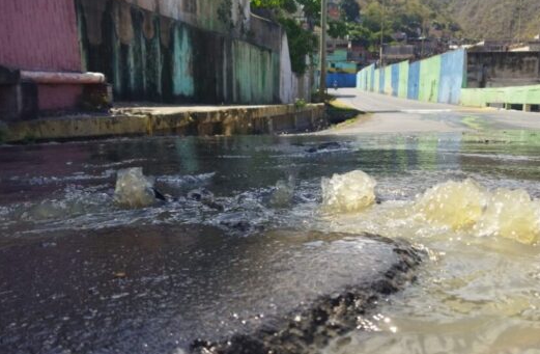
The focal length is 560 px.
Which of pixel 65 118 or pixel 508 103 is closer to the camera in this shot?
pixel 65 118

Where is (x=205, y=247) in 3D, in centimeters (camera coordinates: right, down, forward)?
(-24, 26, 208)

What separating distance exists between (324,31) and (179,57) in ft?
40.6

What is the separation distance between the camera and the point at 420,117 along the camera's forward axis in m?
15.4

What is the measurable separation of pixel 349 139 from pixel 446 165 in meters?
3.25

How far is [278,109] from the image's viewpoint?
1281cm

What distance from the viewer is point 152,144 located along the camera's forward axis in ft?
20.5

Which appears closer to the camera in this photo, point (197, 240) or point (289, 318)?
point (289, 318)

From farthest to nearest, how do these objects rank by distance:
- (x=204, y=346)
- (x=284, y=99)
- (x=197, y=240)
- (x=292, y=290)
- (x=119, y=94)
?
(x=284, y=99)
(x=119, y=94)
(x=197, y=240)
(x=292, y=290)
(x=204, y=346)

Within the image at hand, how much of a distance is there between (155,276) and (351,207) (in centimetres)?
141

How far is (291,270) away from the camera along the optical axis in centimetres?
176

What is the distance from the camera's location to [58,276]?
1.70m

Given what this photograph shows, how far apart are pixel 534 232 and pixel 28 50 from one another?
6.47m

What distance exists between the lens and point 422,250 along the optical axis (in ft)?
6.97

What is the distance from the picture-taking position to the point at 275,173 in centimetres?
420

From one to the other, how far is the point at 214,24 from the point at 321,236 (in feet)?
45.0

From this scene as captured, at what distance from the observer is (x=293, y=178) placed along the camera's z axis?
3.97 m

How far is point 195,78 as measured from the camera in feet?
42.3

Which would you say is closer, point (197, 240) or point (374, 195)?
point (197, 240)

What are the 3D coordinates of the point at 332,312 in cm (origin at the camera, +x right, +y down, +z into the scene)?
(17, 36, 149)

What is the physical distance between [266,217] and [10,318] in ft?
4.66

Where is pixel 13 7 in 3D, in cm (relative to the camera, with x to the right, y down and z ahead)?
(-306, -202, 674)

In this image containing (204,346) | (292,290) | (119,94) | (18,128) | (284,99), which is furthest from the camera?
(284,99)
